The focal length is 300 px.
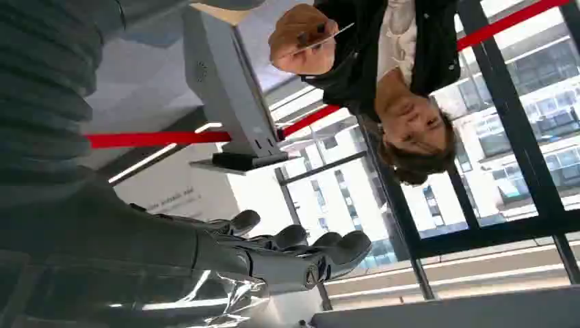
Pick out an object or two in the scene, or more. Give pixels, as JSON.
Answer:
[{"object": "card", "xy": [332, 36]}]

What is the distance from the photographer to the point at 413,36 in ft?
2.768
